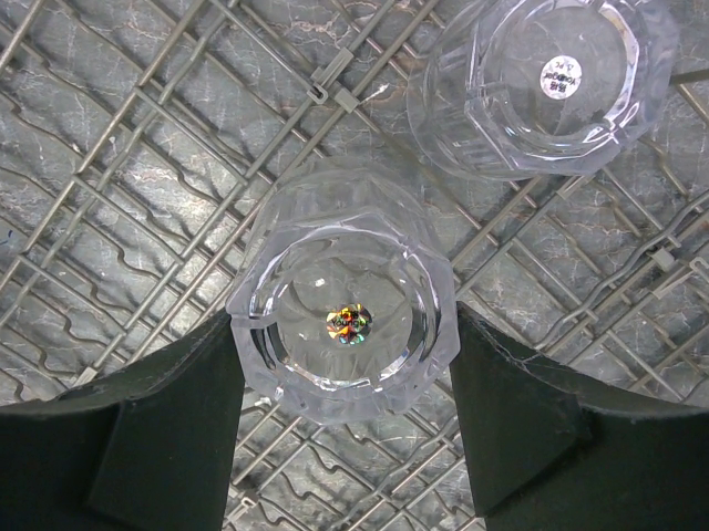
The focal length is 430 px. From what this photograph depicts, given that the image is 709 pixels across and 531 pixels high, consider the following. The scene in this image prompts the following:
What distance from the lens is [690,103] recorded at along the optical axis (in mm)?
224

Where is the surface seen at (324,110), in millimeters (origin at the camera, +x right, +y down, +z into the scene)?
(-16, -82, 225)

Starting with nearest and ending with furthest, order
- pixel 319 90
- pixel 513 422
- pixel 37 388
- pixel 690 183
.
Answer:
pixel 513 422, pixel 319 90, pixel 690 183, pixel 37 388

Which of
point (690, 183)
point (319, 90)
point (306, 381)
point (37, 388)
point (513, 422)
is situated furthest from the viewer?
point (37, 388)

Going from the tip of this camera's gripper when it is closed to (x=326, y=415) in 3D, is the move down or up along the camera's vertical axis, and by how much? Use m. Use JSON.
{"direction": "down", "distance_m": 0.028}

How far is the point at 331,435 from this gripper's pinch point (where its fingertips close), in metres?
0.163

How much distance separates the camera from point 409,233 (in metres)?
0.115

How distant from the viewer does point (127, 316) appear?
0.854 feet

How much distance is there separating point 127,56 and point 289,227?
6.68 inches

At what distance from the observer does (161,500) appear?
2.97 inches

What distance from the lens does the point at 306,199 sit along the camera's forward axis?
0.134m

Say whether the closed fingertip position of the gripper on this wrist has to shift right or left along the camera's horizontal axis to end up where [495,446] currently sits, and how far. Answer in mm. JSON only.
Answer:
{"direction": "right", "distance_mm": 33}

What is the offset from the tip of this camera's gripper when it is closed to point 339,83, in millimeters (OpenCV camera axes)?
(-6, -111, 71)

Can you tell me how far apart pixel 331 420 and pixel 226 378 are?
3.7cm

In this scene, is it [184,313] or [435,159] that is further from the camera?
[184,313]

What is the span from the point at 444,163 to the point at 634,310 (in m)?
0.145

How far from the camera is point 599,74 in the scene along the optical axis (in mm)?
141

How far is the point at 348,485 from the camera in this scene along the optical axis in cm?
29.5

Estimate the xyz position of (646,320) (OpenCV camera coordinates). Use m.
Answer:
(0.176, 0.032, 0.258)

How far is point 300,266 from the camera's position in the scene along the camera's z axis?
11.6 centimetres

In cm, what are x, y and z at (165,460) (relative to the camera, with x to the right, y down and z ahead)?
(-3.3, 3.4, 7.6)

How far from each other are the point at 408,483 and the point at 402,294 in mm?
226

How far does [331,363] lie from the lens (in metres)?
0.125

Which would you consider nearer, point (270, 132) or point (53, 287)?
point (270, 132)

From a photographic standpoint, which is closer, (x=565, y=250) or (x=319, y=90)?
(x=319, y=90)

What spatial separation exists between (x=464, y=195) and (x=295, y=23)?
124 mm

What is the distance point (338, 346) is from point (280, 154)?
141 mm
